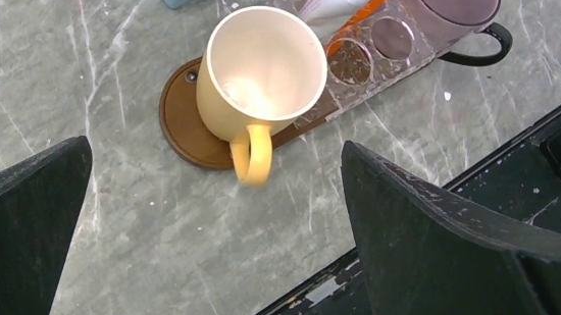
If a robot sorting these two by position mixed up its rule and ordered them left-to-right instead of right-to-left, which comes first, the dark handle @ (496, 30) or the yellow mug @ (261, 75)? Answer in JSON. -> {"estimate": "the yellow mug"}
Asked which side of the yellow mug @ (261, 75) the dark handle @ (496, 30) is on, which answer would be the truth, right or left? Answer in JSON. -> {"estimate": "right"}
